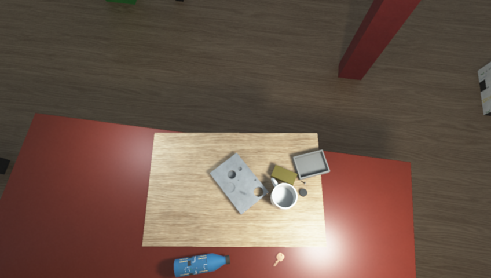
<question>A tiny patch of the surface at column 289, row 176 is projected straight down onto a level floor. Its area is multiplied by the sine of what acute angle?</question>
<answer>90°.</answer>
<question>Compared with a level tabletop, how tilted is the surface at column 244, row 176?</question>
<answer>0°.</answer>
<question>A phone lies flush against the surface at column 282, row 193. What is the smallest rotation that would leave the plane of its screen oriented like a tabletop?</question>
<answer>0°.</answer>
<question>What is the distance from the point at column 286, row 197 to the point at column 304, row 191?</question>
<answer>2.8 in.</answer>
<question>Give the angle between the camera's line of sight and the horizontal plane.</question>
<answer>72°.</answer>
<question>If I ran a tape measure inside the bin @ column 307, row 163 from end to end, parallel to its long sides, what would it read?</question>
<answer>4.5 in.</answer>
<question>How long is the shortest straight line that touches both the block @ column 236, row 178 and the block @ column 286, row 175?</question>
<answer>1.8 in.</answer>
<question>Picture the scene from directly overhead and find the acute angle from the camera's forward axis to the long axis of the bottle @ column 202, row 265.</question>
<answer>81°.</answer>
